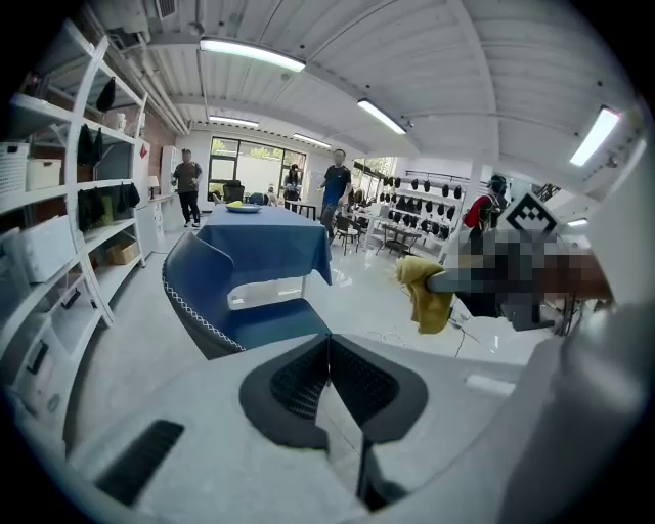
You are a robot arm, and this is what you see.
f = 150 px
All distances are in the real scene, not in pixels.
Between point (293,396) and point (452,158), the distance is 5075 millimeters.
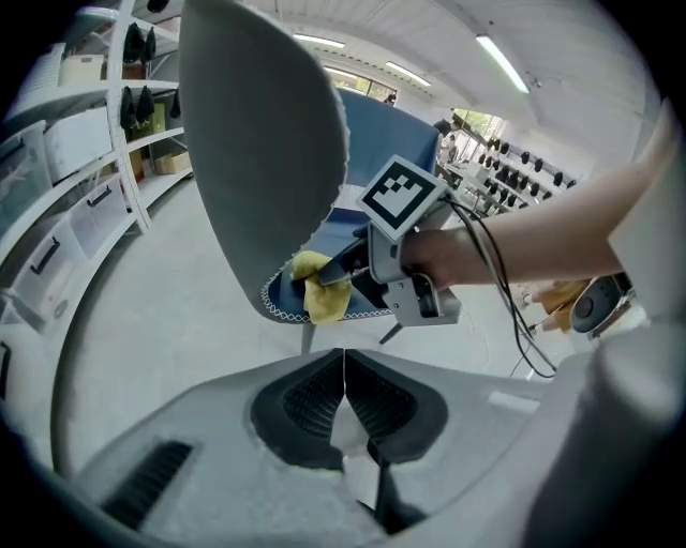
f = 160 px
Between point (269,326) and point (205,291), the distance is 396 millimeters.
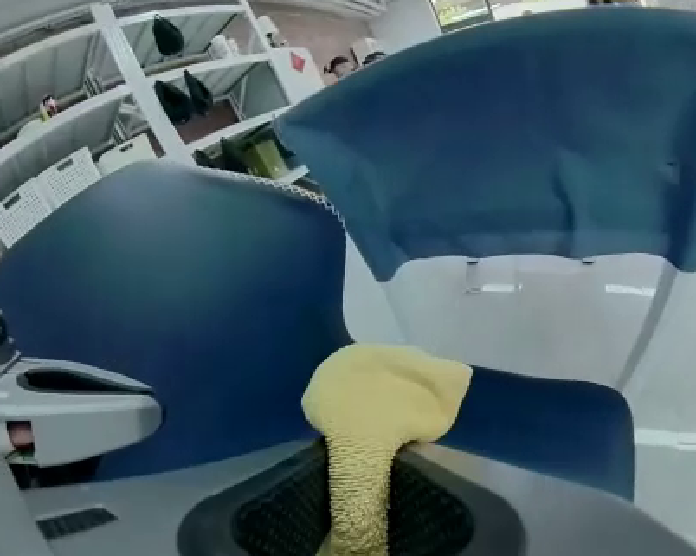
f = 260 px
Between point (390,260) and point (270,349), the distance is 250 millimeters.
